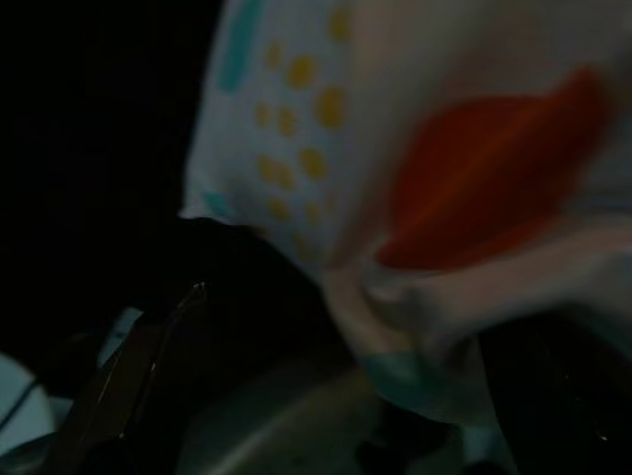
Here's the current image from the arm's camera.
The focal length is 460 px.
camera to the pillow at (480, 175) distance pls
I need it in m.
0.079m
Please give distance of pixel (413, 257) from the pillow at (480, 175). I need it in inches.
0.9in
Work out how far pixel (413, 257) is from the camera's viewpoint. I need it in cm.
9.4cm
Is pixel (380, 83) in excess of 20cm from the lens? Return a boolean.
false
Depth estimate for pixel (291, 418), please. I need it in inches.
9.6in
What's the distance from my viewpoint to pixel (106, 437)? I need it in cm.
6.7cm
